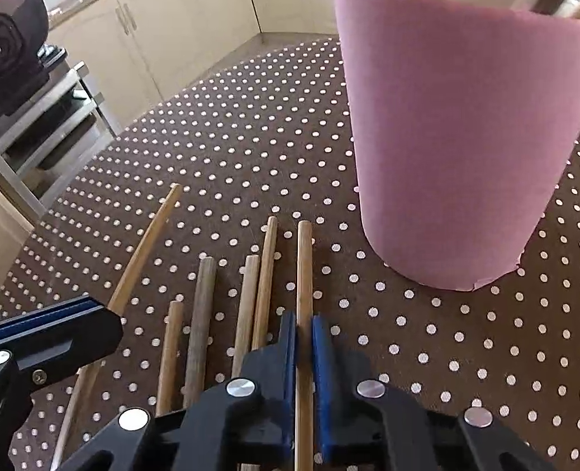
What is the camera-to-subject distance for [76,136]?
67.1 cm

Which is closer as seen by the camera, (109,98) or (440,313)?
(440,313)

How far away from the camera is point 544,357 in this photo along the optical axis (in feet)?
0.313

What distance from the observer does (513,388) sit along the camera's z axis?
93 mm

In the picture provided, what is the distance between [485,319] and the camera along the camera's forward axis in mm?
111

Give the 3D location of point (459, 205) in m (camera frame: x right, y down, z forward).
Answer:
(0.049, -0.009, 0.092)

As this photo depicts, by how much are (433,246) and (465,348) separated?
1.54 inches

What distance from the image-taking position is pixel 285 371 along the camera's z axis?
0.088 m

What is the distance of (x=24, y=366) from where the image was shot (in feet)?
0.222

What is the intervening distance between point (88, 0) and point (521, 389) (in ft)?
5.304

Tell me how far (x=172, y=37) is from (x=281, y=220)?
5.534 ft

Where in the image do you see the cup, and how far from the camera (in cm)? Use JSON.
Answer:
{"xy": [460, 135], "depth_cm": 7.6}

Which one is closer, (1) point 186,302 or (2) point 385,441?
(2) point 385,441

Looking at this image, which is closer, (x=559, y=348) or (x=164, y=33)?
(x=559, y=348)

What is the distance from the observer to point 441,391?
10.1 cm

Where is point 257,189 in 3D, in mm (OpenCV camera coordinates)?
(-16, -23, 173)

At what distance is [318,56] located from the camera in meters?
0.248

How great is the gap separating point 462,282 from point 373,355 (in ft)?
0.140
